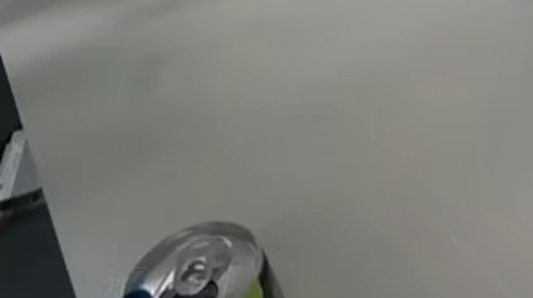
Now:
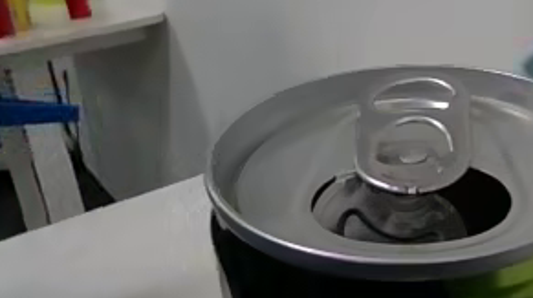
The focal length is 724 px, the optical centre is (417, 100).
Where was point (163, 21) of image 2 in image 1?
out of view
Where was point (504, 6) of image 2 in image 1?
out of view
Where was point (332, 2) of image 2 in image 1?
out of view
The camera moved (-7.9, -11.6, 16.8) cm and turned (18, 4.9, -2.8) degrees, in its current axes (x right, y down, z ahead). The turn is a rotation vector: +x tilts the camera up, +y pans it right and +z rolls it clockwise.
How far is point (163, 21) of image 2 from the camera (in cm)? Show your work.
Same point in image 1: out of view, so can't triangulate
Estimated depth ≈ 164.3 cm
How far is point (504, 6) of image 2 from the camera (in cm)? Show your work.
Same point in image 1: out of view, so can't triangulate
Estimated depth ≈ 72.3 cm
